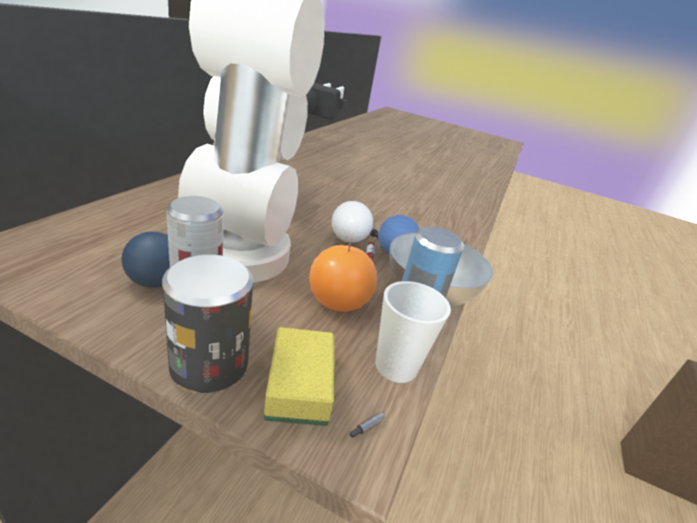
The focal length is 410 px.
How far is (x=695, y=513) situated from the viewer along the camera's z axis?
4.476ft

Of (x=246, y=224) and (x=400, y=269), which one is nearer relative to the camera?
(x=246, y=224)

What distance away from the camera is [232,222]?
501 mm

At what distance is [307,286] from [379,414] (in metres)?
0.218

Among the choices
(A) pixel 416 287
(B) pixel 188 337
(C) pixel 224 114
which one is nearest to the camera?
(B) pixel 188 337

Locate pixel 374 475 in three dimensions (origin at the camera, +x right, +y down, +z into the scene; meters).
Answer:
(0.021, 0.177, 0.344)

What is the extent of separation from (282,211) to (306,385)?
24.7 cm

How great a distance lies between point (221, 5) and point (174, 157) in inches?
20.60

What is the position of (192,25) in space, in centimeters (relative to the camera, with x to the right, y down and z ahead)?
(-16.4, -24.7, 43.4)

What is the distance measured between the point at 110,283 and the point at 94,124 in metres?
0.358

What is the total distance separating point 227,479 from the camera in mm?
1200

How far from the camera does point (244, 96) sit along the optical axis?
17.99 inches

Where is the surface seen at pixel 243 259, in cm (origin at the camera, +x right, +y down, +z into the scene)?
(-13.2, -0.3, 52.1)

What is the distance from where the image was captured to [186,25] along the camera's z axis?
79.3cm

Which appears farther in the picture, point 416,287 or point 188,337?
point 416,287

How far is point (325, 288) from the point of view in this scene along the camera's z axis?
18.95 inches

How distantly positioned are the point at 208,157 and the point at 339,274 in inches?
8.42

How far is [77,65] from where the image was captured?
2.094 feet

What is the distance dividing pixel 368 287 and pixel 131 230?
36.1cm

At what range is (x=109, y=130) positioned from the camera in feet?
2.377

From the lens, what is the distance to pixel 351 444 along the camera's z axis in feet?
1.198

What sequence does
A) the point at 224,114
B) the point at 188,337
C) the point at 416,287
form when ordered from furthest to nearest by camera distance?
1. the point at 224,114
2. the point at 416,287
3. the point at 188,337
